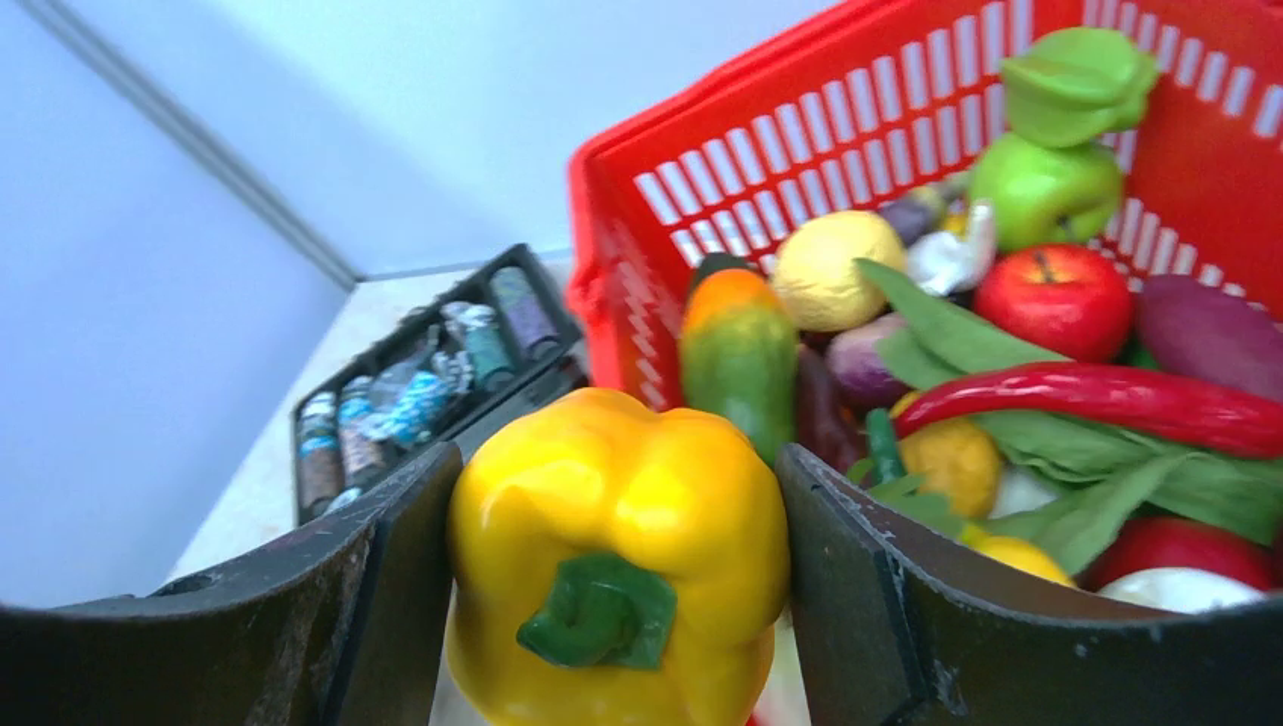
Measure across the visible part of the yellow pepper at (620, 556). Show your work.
Actual size ≈ 6.4 cm
Edges: (453, 556), (789, 556)
Size in pixels = 789 - 453 = 336 px
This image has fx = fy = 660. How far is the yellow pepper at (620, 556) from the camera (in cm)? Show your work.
Depth = focal length · actual size / size in pixels = 660 · 6.4 / 336 = 12.6 cm
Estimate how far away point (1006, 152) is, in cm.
37.7
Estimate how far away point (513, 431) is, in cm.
13.1
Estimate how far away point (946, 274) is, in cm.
38.4
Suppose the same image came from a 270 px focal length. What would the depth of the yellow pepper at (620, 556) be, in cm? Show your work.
Depth = focal length · actual size / size in pixels = 270 · 6.4 / 336 = 5.1 cm
